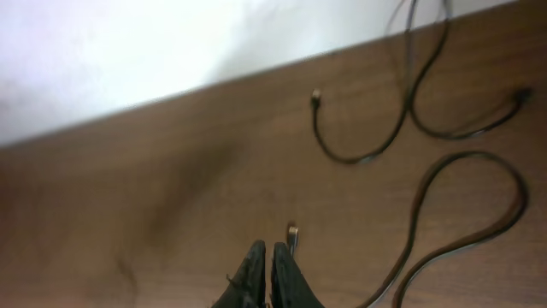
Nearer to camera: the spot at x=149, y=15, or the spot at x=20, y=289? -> the spot at x=149, y=15
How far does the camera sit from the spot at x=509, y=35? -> 420 mm
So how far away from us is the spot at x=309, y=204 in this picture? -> 439 mm
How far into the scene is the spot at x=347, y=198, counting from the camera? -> 421 mm
